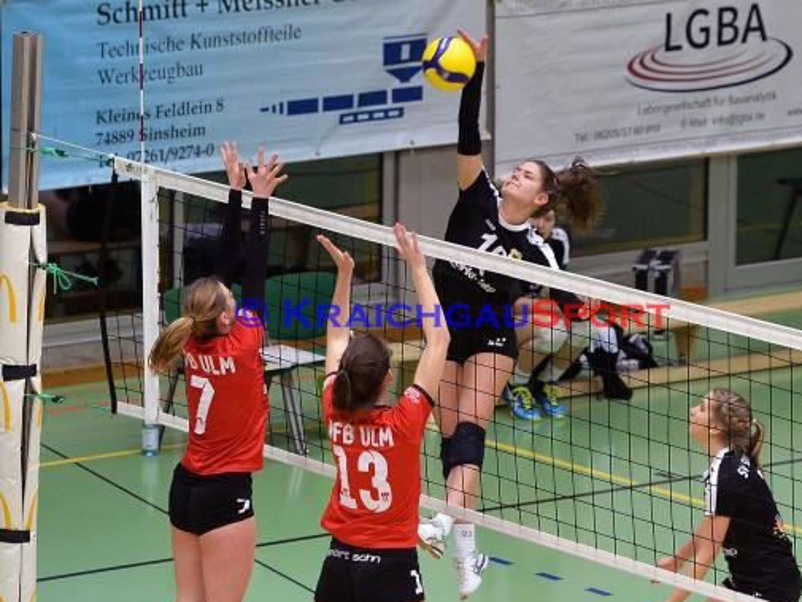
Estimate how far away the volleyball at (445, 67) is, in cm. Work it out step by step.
Edges: (448, 36), (448, 91)
Physical span ≈ 26.0 cm
Span in pixels = 91 - 36 = 55 px
Focal length ≈ 2970 px
Distance = focal length * physical span / span in pixels = 2970 * 26.0 / 55 = 1404.0 cm
